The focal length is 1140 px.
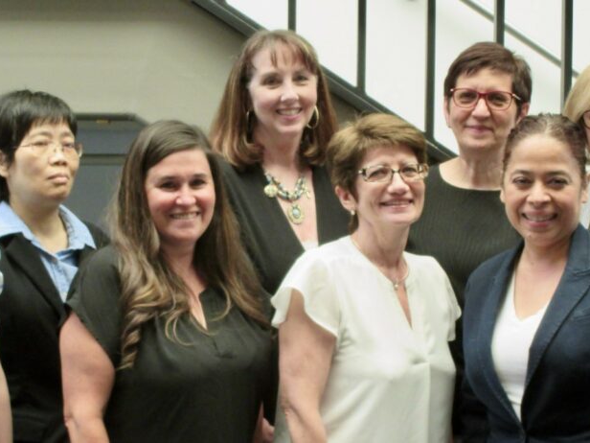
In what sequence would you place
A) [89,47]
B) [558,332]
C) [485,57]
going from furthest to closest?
[89,47]
[485,57]
[558,332]

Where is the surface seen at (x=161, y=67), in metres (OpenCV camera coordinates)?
(-0.46, -0.53, 3.93)

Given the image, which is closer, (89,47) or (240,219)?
(240,219)

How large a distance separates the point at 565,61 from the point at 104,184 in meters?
1.86

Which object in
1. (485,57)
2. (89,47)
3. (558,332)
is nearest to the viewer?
(558,332)

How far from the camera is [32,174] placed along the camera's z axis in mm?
2764

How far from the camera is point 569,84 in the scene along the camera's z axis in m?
3.98

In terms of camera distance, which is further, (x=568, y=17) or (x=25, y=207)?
(x=568, y=17)

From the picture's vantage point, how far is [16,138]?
2.81m

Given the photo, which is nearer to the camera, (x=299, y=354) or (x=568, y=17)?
(x=299, y=354)

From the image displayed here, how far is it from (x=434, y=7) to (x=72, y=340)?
2.18m

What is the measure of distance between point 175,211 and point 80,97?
1.65 m

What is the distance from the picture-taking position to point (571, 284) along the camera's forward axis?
2.20 m

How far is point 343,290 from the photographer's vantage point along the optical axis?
7.99ft

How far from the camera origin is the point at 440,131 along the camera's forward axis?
4.86 metres

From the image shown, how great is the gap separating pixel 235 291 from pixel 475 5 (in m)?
2.78

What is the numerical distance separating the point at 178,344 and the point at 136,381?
113 millimetres

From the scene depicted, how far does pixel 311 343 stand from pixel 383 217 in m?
0.32

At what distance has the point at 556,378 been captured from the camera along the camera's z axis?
2153 millimetres

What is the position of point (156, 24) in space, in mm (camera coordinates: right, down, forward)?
(-475, -675, 3910)

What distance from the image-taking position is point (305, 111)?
2.94m

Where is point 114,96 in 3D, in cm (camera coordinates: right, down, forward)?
(-63, -44, 397)

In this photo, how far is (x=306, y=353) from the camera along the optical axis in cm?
239
